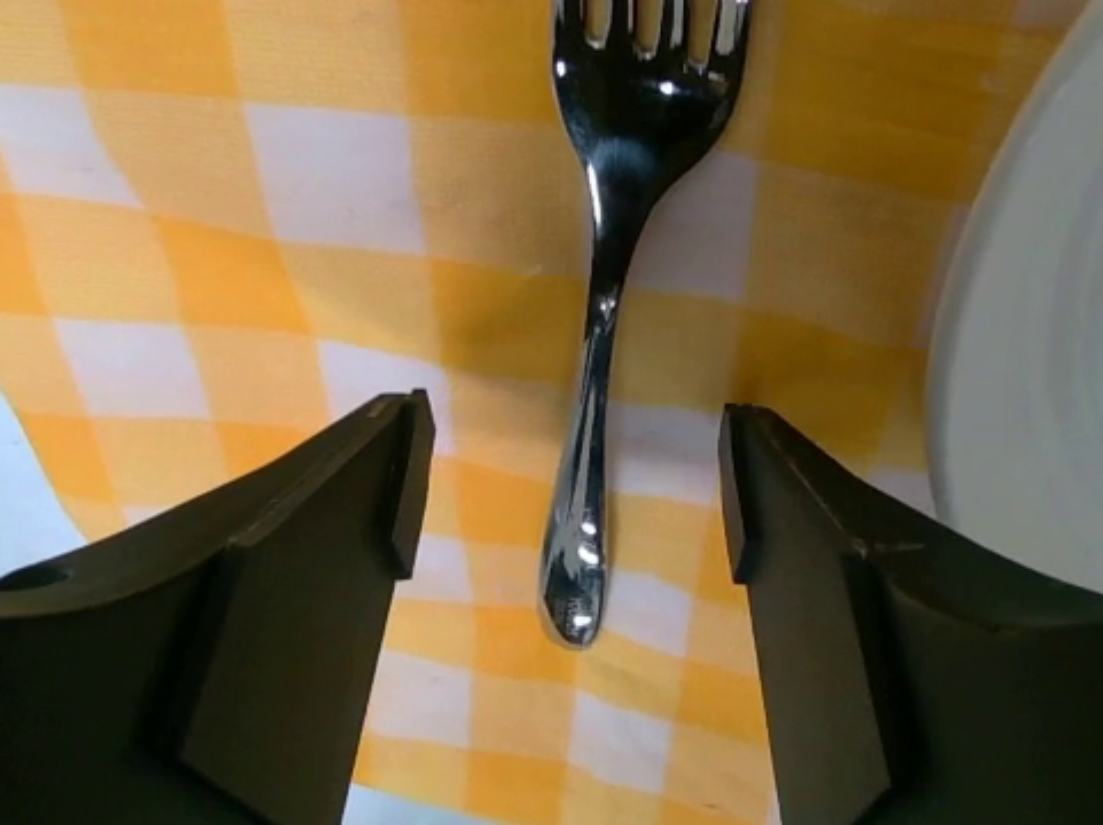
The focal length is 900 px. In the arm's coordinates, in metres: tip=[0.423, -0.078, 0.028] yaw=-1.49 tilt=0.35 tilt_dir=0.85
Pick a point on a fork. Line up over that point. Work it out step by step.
Fork: at (643, 106)
Spot straight below the gripper: (582, 389)
Offset right in the image ≈ 0.009 m
Offset up in the image ≈ 0.053 m
Image right, in the arm's axes = (cos(yaw), sin(yaw)) = (cos(-1.49), sin(-1.49)) = (0.081, -0.997)
Image up, in the arm's axes = (-sin(yaw), cos(yaw)) = (0.997, 0.081)
Move = offset right × image right + offset up × image up = 0.009 × (0.081, -0.997) + 0.053 × (0.997, 0.081) = (0.054, -0.005) m
Goal = tip + move = (0.423, -0.078) + (0.054, -0.005) = (0.477, -0.083) m
Distance to move = √(0.054² + (-0.005)²) = 0.054 m
Lined up already (within 0.02 m)? 0.054 ≥ 0.02, so no
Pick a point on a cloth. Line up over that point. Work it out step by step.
Cloth: at (225, 156)
Spot straight below the gripper: (582, 389)
Offset right in the image ≈ -0.060 m
Offset up in the image ≈ 0.036 m
Image right, in the arm's axes = (cos(yaw), sin(yaw)) = (cos(-1.49), sin(-1.49)) = (0.081, -0.997)
Image up, in the arm's axes = (-sin(yaw), cos(yaw)) = (0.997, 0.081)
Move = offset right × image right + offset up × image up = -0.060 × (0.081, -0.997) + 0.036 × (0.997, 0.081) = (0.031, 0.063) m
Goal = tip + move = (0.423, -0.078) + (0.031, 0.063) = (0.454, -0.015) m
Distance to move = √(0.031² + 0.063²) = 0.070 m
Lined up already (within 0.02 m)? 0.070 ≥ 0.02, so no
